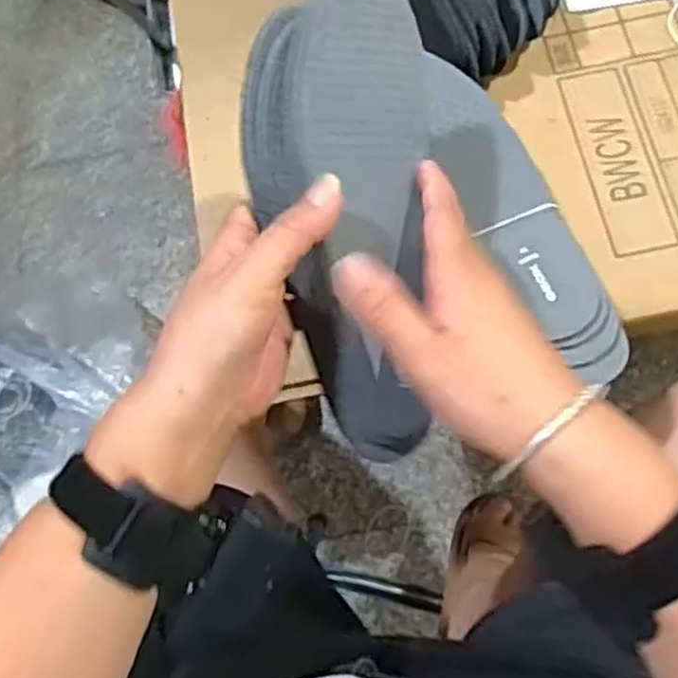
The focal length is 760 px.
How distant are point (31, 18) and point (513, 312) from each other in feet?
4.055

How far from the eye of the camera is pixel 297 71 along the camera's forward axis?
33.9 centimetres

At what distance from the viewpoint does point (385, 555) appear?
1.042 m

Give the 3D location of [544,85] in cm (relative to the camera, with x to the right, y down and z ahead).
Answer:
(14.8, -18.2, 51.8)

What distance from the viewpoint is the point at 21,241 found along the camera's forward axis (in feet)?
3.864

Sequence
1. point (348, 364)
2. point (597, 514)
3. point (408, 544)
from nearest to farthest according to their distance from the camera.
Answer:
point (597, 514) < point (348, 364) < point (408, 544)

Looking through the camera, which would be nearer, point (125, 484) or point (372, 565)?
point (125, 484)

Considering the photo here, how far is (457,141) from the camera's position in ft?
1.492

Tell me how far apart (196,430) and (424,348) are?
0.331 ft

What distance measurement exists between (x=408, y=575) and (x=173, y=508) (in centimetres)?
76.0

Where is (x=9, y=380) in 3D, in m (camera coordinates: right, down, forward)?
(-0.434, 0.049, 1.021)

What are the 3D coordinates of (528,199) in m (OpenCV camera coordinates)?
(0.116, -0.086, 0.451)

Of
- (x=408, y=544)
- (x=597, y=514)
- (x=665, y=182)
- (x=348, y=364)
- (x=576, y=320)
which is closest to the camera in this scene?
(x=597, y=514)

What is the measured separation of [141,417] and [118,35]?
1091 mm

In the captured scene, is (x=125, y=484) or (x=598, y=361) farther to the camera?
(x=598, y=361)

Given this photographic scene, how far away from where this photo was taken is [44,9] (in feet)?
4.110

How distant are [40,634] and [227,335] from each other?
132mm

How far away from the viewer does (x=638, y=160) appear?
1.641 feet

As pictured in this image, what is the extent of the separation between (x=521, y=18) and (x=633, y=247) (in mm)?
168

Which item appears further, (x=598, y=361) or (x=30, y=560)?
(x=598, y=361)

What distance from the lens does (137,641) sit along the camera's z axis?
0.334m

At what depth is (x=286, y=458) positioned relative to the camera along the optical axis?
1075 millimetres

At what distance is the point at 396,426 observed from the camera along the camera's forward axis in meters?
0.378
